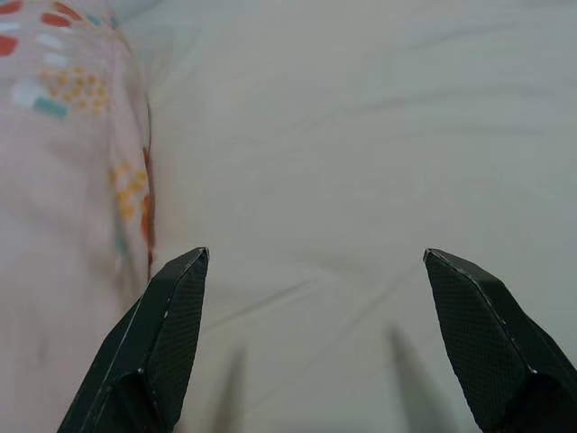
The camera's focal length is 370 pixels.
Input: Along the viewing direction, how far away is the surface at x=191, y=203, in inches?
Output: 10.3 inches
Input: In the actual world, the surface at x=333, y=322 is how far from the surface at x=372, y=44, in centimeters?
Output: 25.7 centimeters
